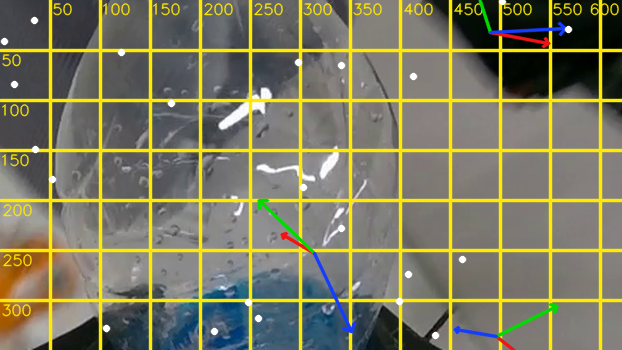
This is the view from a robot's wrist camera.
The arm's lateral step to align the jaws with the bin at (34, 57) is 7in to the left.
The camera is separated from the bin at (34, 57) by 16in.
